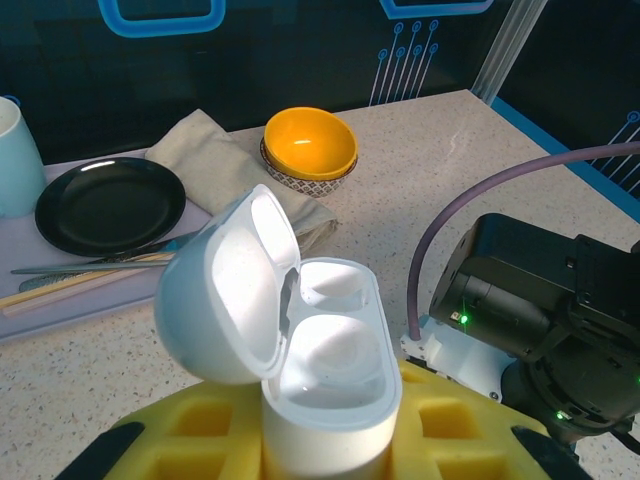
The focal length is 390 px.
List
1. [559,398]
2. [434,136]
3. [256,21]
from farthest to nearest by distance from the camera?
[434,136] → [256,21] → [559,398]

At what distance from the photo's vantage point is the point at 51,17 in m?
0.378

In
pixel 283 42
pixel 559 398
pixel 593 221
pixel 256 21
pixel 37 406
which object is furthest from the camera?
pixel 593 221

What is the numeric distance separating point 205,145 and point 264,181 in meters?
0.096

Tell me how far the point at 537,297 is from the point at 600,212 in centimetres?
50.4

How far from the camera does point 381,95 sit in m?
0.684

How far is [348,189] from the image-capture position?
528 mm

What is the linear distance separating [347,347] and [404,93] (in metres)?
0.715

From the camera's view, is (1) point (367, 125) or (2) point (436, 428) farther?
(1) point (367, 125)

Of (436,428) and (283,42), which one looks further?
(283,42)

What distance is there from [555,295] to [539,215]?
16.68 inches

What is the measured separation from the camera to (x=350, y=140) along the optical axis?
1.560 feet

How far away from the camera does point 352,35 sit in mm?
566

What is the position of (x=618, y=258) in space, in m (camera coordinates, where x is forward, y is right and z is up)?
(0.195, 0.152, -0.010)

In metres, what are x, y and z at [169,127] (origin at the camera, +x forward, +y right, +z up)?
(0.526, -0.204, 0.152)

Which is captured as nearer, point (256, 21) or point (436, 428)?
point (436, 428)

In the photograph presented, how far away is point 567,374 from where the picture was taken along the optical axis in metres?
0.212

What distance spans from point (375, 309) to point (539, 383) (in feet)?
0.672

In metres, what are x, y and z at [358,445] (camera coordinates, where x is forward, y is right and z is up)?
(0.056, 0.006, -0.030)

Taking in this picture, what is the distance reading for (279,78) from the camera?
0.557m

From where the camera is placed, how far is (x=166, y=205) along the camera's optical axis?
0.445m

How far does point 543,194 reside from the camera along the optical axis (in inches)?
23.12

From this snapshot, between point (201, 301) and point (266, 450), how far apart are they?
0.028 m
